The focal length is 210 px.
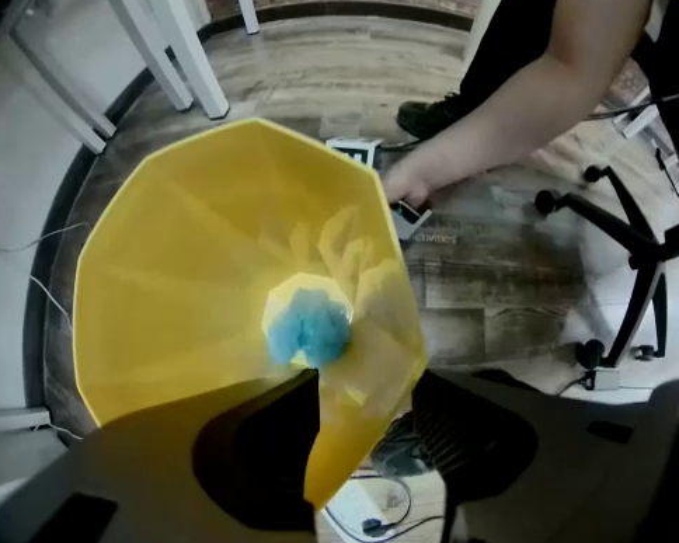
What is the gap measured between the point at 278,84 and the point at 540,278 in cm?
94.3

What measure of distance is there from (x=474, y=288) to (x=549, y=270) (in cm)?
22.4

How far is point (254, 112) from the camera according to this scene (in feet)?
1.733

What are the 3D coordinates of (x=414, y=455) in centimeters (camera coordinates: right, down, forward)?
(10.5, 27.7, 24.5)

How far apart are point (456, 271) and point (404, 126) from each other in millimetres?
389

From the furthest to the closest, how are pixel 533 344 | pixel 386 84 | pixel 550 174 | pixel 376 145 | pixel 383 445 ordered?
pixel 386 84 > pixel 550 174 > pixel 533 344 > pixel 383 445 > pixel 376 145

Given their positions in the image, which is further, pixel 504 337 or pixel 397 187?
pixel 504 337

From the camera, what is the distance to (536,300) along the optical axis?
13.43 inches

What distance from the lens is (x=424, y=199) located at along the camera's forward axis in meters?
0.273

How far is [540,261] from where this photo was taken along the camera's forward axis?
36.0 cm

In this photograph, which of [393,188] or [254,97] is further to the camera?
[254,97]

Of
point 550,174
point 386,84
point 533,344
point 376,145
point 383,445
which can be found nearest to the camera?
point 376,145

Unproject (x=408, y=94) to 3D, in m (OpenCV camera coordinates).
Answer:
(0.198, -0.543, 0.511)

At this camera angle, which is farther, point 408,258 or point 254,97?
point 254,97

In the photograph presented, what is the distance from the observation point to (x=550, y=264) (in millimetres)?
357

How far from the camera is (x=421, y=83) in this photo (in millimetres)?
528

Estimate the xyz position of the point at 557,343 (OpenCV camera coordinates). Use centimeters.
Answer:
(47.7, 16.2, 31.3)

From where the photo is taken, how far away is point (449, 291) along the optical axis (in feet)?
1.190

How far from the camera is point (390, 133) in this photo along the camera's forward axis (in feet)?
1.532

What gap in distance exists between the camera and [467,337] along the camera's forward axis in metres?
0.339

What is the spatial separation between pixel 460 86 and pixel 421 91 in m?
0.250

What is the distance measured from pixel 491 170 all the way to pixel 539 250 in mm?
234

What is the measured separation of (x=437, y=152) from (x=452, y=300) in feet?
0.859
